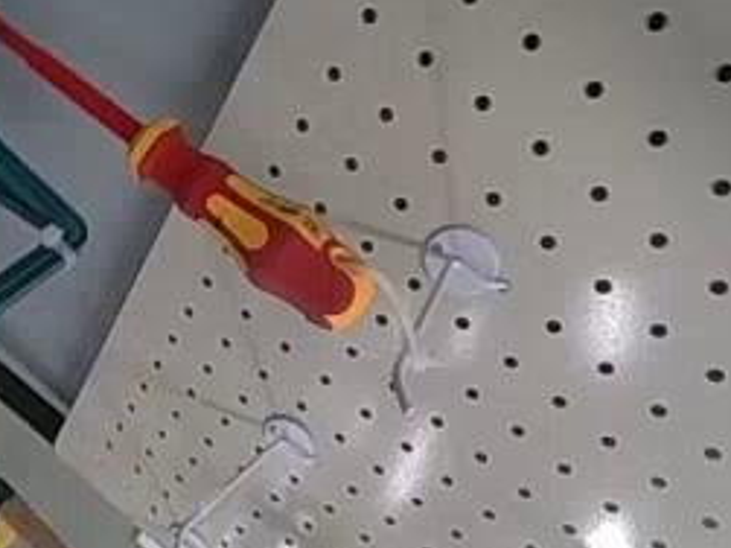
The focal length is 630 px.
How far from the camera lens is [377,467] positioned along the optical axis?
1.237 ft

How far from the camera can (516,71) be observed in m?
0.25

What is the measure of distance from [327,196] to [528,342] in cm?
11.5

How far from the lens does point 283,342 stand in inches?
13.99

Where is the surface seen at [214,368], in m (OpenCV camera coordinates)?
(-0.095, 0.059, 0.387)

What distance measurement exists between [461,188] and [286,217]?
0.09 meters

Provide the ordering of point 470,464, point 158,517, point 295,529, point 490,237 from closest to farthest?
point 490,237, point 470,464, point 295,529, point 158,517

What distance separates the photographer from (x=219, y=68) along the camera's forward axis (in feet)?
1.05

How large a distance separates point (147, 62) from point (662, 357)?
29.3cm

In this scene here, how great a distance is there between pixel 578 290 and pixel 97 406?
351 mm

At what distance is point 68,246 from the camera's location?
0.827ft

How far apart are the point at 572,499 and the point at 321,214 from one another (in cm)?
19.2

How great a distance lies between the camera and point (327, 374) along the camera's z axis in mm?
354

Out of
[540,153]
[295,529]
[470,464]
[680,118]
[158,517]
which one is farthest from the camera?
[158,517]

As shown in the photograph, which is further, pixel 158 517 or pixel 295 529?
pixel 158 517

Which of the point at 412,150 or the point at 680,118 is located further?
the point at 412,150

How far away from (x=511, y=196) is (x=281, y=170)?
0.11 meters

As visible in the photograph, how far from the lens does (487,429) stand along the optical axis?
1.089 feet

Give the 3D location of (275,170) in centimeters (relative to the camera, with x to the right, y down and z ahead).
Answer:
(-4.5, -5.1, 30.8)

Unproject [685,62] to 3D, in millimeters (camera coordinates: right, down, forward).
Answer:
(109, -73, 226)

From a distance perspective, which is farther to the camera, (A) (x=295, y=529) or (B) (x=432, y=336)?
(A) (x=295, y=529)

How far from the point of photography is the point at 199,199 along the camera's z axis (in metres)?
0.21

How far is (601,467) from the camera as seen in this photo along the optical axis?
12.51 inches
